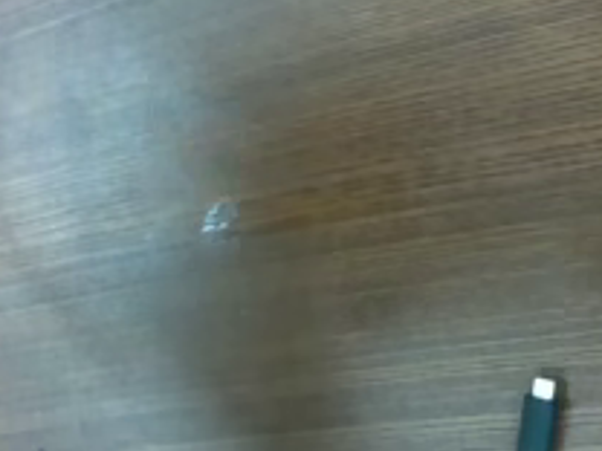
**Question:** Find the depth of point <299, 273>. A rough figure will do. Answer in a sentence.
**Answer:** The camera is separated from point <299, 273> by 37 centimeters.

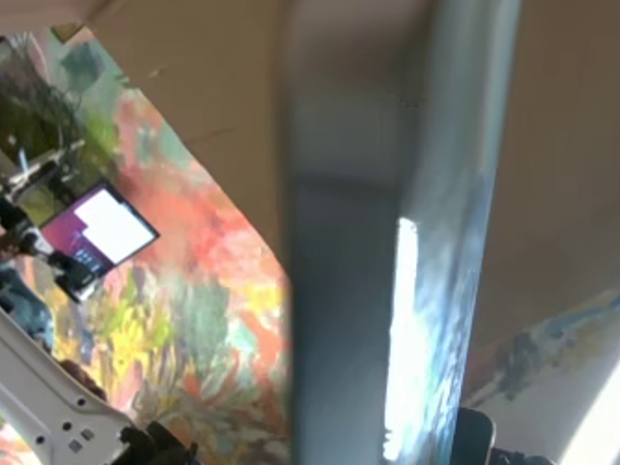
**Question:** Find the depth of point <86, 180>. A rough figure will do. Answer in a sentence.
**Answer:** The camera is separated from point <86, 180> by 259 centimeters.

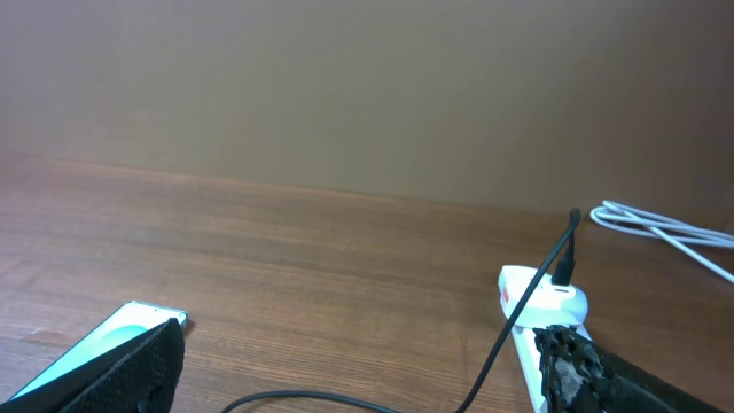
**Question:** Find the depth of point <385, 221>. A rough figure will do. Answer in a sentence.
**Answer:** The camera is separated from point <385, 221> by 56 centimeters.

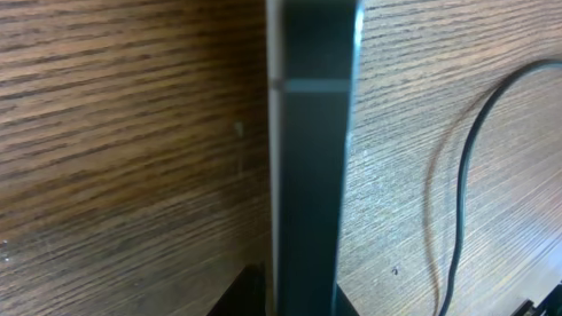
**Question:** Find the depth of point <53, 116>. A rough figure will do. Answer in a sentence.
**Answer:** The camera is separated from point <53, 116> by 8 centimeters.

